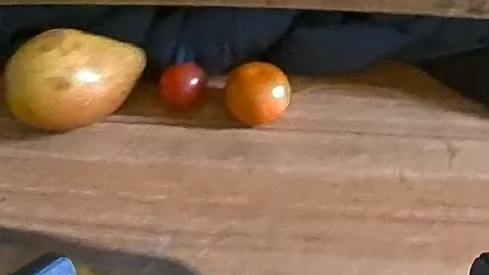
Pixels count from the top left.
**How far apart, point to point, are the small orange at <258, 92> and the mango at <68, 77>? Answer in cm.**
9.2

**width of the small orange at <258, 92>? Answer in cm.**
3.3

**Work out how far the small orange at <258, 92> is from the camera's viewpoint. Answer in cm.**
29.9

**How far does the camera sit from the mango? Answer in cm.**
27.9

